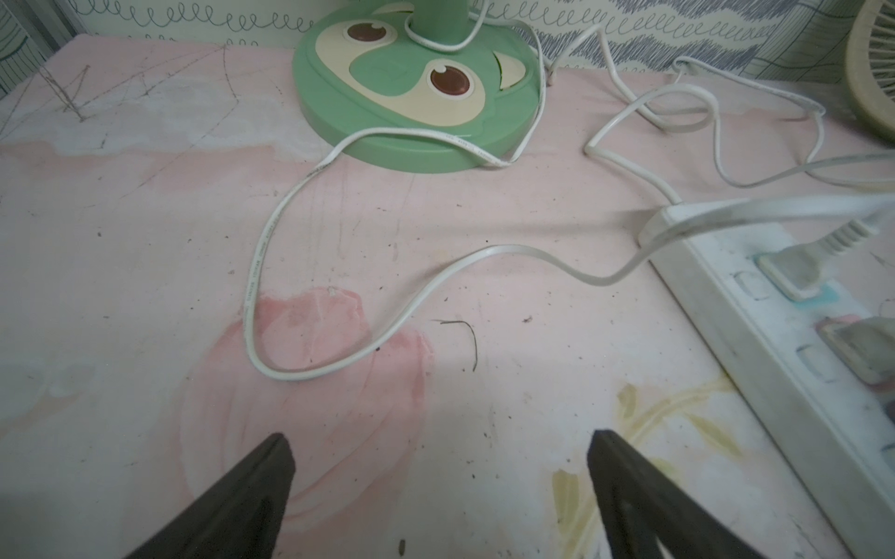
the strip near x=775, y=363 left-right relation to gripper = Right.
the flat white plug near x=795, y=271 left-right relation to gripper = Right.
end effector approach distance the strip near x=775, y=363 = 5 cm.
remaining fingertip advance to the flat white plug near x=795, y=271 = 9 cm.
